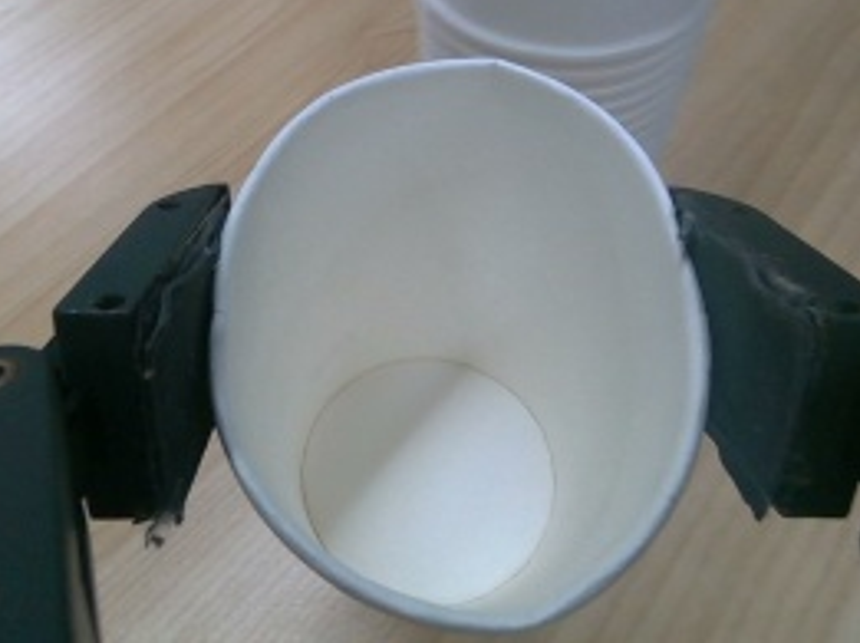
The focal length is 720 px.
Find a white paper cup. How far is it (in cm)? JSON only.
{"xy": [462, 337], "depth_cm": 14.7}
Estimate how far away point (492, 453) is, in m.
0.14
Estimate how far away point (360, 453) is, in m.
0.14
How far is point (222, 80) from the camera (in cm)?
30.1
